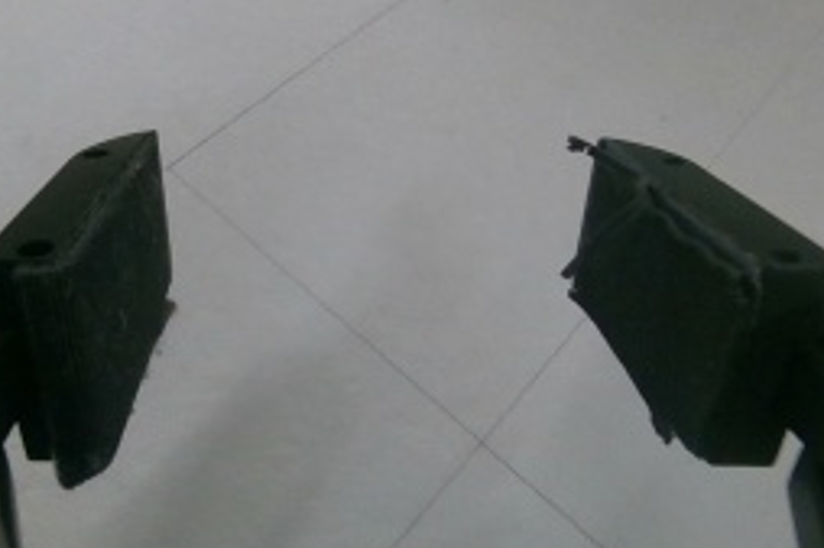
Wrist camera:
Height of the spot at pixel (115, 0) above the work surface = 0cm
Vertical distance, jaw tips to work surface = 4cm
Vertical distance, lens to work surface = 13cm
